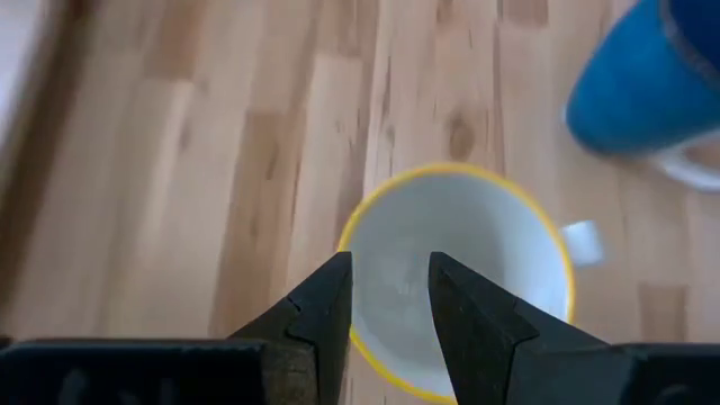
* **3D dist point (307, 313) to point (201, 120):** 9in
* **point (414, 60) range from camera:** 11in
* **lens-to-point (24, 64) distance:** 8in
